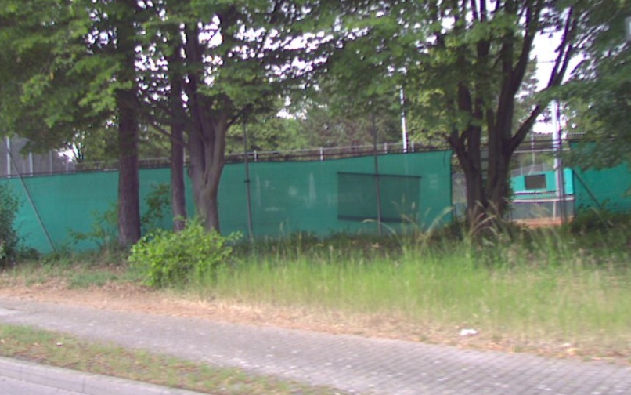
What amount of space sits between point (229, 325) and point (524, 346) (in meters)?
3.39

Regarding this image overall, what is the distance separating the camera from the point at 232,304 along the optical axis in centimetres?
1031

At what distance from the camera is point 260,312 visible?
9.82 meters

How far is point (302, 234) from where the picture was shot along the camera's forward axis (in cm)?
1824

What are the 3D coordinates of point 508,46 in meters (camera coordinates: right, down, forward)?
(3.40, -2.62, 14.59)

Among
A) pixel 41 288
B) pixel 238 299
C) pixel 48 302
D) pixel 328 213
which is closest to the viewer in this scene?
pixel 238 299

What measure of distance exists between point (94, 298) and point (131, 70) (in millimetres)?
3483

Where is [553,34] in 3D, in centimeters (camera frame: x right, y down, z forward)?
(427, -286, 1488)

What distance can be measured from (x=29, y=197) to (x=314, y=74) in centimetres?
786

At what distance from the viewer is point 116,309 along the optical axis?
1075 cm

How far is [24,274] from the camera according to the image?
14523 mm

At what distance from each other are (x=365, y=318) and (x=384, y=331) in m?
0.52

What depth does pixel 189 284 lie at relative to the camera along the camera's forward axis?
38.1 ft

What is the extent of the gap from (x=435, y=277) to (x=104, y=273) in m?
6.78

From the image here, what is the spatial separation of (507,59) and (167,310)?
791cm

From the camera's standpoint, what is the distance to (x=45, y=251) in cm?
1787

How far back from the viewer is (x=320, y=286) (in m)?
9.91

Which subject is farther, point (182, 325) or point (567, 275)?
point (567, 275)

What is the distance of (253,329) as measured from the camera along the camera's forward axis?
8954 millimetres

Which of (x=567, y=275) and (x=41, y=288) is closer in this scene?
(x=567, y=275)

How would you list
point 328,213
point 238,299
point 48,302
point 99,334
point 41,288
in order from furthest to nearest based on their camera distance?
point 328,213 → point 41,288 → point 48,302 → point 238,299 → point 99,334

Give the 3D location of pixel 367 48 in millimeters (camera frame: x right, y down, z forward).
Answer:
(797, -2338, 12843)

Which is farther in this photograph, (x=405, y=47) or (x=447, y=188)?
(x=447, y=188)
